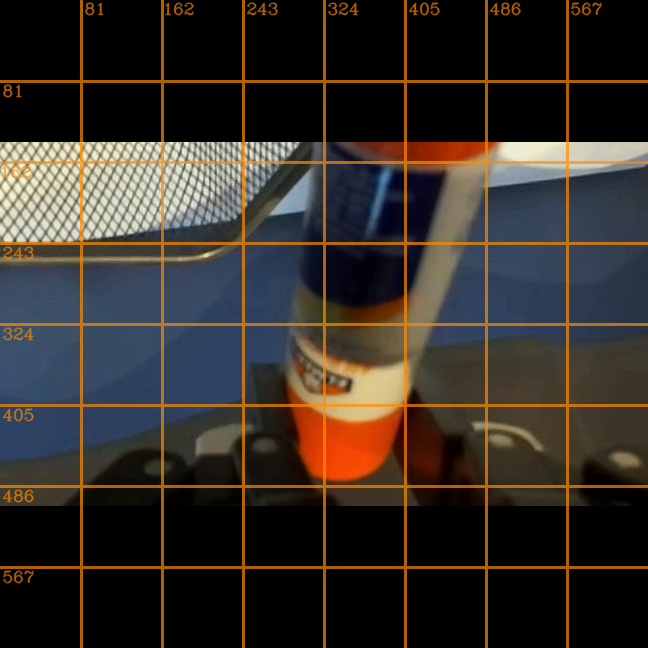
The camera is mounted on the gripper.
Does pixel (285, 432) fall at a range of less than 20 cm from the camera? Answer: Yes.
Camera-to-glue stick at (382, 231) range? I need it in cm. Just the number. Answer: 11.3
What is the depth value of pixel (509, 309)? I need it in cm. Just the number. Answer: 51.5
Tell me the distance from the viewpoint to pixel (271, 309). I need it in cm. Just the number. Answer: 46.6
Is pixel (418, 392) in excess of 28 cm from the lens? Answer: No.
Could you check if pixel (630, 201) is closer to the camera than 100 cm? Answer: Yes.
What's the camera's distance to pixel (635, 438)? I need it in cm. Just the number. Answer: 32.0
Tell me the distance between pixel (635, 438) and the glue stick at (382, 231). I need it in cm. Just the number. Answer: 24.5
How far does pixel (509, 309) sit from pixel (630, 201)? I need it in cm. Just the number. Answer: 13.1
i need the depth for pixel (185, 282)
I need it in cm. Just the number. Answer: 45.0
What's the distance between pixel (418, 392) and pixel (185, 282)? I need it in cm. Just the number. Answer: 31.8
